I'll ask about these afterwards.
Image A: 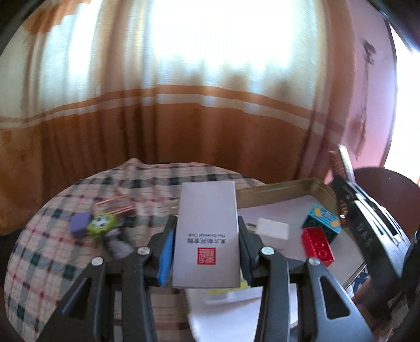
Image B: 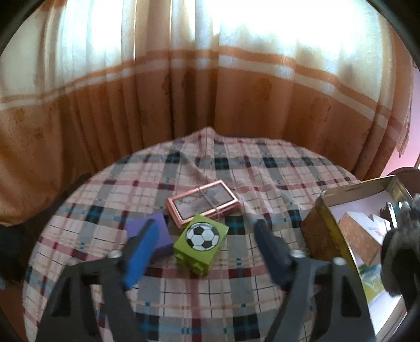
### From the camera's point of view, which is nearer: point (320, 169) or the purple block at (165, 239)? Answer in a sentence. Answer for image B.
The purple block at (165, 239) is the nearer one.

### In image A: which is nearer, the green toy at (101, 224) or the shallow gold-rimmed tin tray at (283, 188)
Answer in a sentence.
The green toy is in front.

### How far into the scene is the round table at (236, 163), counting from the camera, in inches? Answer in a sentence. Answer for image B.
It's 9.4 inches away.

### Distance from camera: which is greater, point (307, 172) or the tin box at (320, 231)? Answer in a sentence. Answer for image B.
The more distant is point (307, 172).

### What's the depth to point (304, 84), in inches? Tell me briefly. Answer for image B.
Looks like 13.2 inches.

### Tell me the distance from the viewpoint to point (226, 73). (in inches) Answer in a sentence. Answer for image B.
The camera is 14.5 inches from point (226, 73).

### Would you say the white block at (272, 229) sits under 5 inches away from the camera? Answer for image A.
no

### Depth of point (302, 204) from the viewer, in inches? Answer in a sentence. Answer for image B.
Its depth is about 7.2 inches.

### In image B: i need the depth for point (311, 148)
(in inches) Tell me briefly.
16.2 inches, roughly.

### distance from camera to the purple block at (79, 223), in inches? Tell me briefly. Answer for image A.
Looks like 7.5 inches.

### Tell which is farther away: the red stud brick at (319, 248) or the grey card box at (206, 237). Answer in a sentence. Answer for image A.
The red stud brick is the more distant one.

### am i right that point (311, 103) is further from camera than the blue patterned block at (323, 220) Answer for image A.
yes

